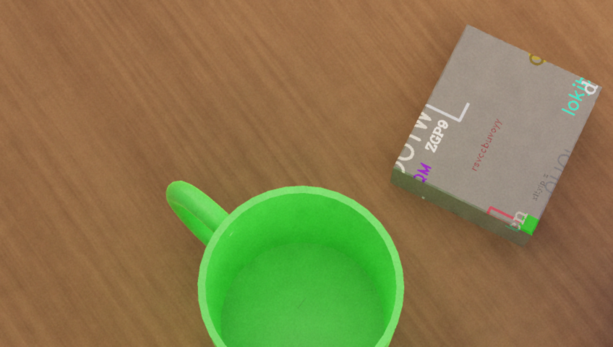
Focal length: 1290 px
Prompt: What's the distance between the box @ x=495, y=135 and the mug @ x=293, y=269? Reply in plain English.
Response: Estimated: 11.4 centimeters.

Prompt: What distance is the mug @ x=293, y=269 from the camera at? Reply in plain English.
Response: Roughly 61.0 centimeters.

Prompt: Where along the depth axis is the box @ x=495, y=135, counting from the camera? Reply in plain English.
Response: The depth is 60.3 centimeters.

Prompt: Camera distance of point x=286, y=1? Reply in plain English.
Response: The camera is 65.2 centimeters from point x=286, y=1.

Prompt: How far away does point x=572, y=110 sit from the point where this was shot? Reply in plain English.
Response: Maybe 60.7 centimeters.

